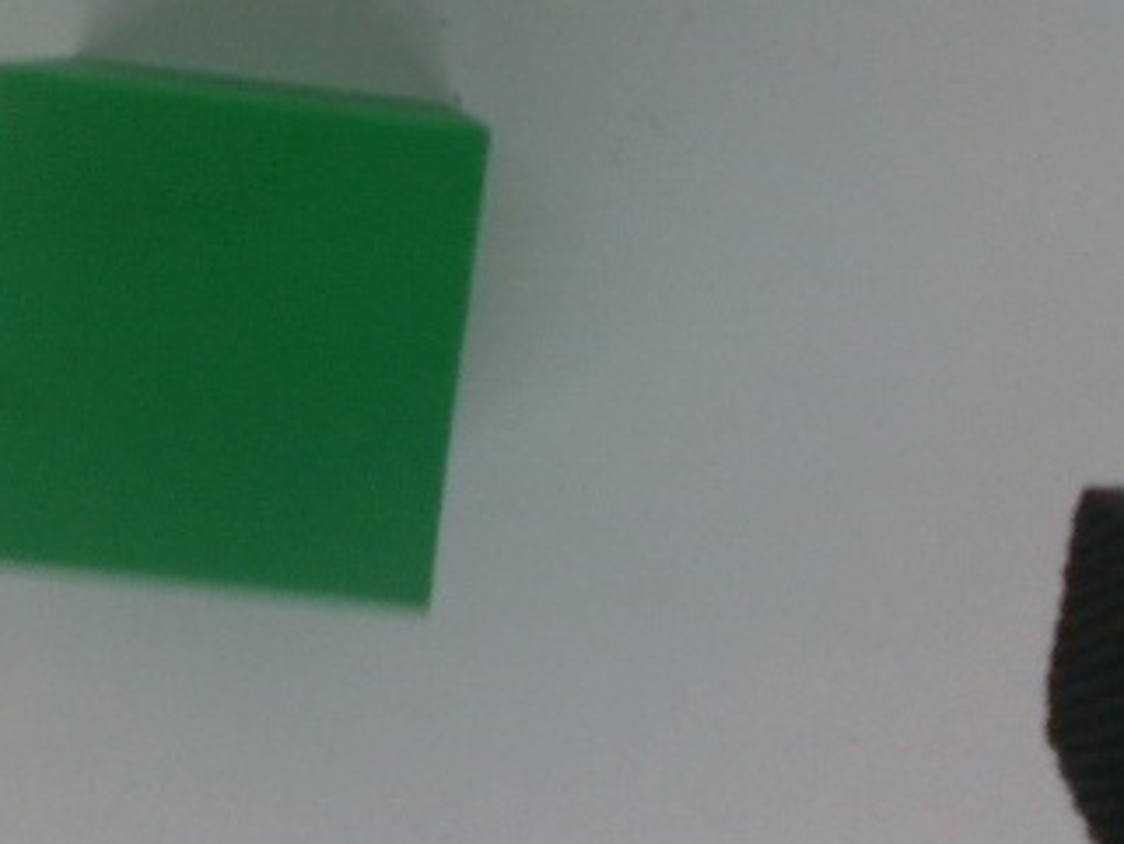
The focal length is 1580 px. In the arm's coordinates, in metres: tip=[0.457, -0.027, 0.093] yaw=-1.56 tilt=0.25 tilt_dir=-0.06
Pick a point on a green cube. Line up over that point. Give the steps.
Green cube: at (215, 334)
Spot straight below the gripper: (406, 487)
Offset right in the image: about -0.019 m
Offset up in the image: about 0.017 m
Image right, in the arm's axes = (cos(yaw), sin(yaw)) = (cos(-1.56), sin(-1.56)) = (0.011, -1.000)
Image up, in the arm's axes = (-sin(yaw), cos(yaw)) = (1.000, 0.011)
Move = offset right * image right + offset up * image up = -0.019 * (0.011, -1.000) + 0.017 * (1.000, 0.011) = (0.017, 0.019) m
New position = tip + move = (0.457, -0.027) + (0.017, 0.019) = (0.474, -0.008) m
Distance to move = sqrt(0.017^2 + 0.019^2) = 0.025 m
Already lined up (within 0.02 m)? 0.025 >= 0.02, so no
